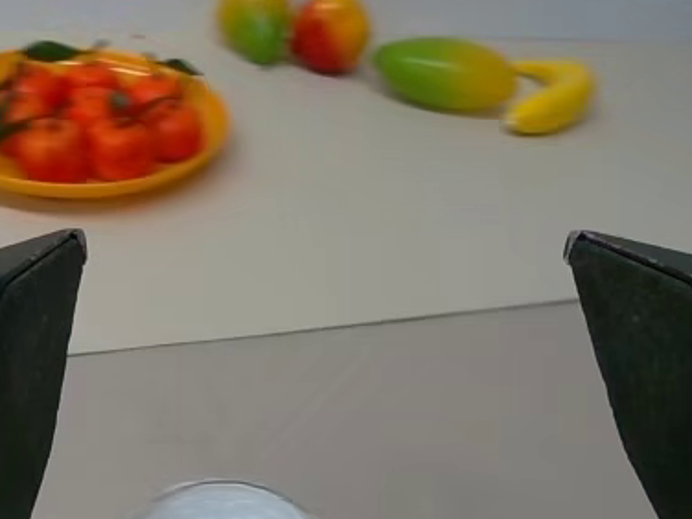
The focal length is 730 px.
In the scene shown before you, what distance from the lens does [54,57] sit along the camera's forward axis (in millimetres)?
441

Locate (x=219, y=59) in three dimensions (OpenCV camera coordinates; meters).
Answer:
(-0.105, -0.168, 0.591)

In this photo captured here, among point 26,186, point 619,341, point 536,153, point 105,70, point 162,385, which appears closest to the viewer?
point 619,341

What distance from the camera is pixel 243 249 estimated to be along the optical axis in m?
0.386

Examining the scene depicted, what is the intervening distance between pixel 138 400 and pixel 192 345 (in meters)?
0.040

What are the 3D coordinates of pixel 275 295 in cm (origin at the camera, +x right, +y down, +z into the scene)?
(-3.6, 1.7, 36.2)

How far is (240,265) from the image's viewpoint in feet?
1.225

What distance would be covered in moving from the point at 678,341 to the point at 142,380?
0.250m

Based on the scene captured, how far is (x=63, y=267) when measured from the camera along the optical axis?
91 millimetres

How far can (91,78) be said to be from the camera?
0.436 meters

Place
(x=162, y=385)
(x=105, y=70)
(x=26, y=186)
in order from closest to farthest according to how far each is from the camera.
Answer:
(x=162, y=385)
(x=26, y=186)
(x=105, y=70)

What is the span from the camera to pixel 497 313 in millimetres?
385

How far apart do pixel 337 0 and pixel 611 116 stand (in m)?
0.259

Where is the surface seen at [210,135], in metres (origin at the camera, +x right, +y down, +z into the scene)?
(-0.086, -0.079, 0.451)

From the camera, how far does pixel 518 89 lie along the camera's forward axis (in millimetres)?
653

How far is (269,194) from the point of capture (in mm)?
435

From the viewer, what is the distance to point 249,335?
335 mm

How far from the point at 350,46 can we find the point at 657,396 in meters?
0.531

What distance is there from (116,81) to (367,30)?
9.27 inches

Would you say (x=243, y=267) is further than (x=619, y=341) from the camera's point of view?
Yes

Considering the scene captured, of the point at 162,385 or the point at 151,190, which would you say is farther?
the point at 151,190

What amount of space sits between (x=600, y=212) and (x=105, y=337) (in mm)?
333

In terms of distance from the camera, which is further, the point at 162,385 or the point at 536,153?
the point at 536,153
